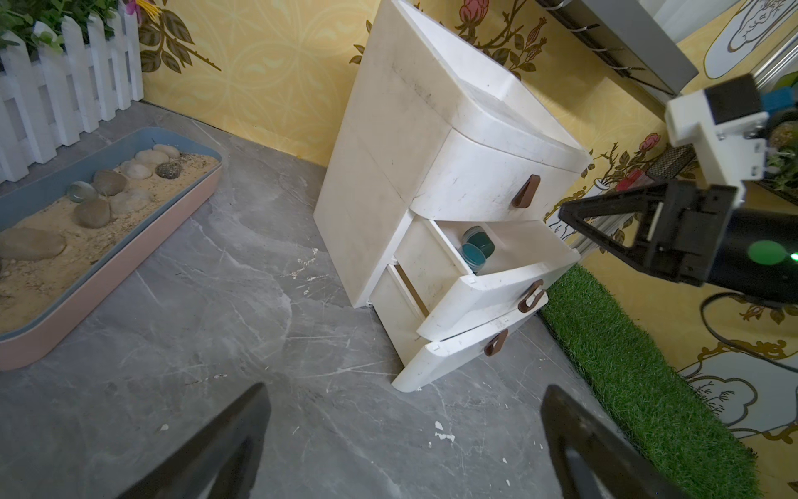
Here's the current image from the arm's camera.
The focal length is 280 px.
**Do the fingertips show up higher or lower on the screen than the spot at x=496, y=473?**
The fingertips are higher in the photo.

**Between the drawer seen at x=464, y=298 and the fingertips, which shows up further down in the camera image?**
In the camera image, the fingertips appear further down.

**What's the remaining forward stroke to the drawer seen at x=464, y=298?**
12.2 centimeters more.

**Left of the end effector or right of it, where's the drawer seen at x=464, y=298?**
My answer: right.

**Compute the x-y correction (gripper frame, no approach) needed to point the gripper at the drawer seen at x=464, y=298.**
Move 5.1 centimeters right and 5.4 centimeters down.

